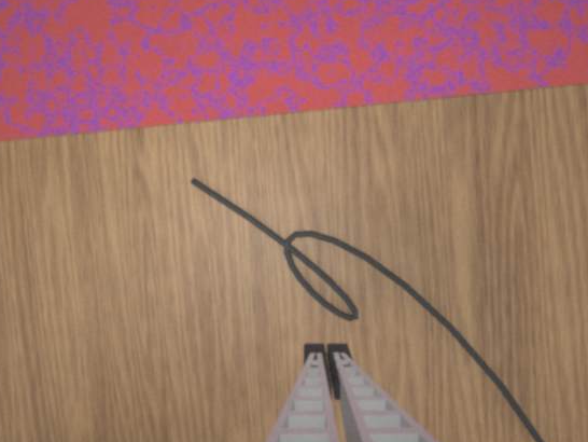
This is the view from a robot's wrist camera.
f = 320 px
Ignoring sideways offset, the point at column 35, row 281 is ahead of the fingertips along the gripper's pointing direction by 11.9 centimeters.
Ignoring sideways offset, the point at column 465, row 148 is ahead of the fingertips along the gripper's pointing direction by 9.9 centimeters.
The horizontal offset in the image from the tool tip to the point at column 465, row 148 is 11.8 centimeters right.
